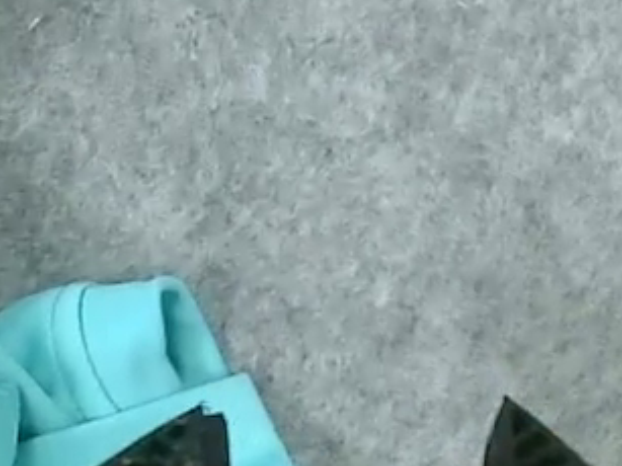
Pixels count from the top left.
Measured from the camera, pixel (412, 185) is 24 cm away.
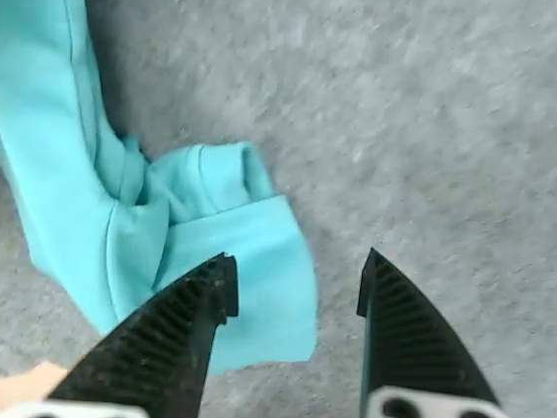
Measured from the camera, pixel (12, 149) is 17 cm away.
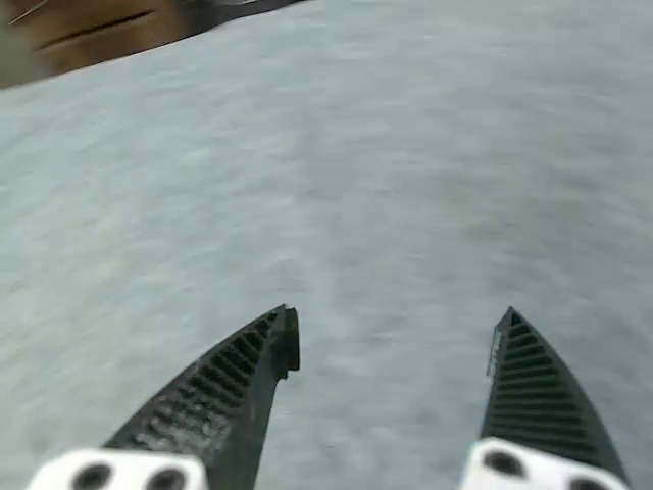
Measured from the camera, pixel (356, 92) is 33 cm away.
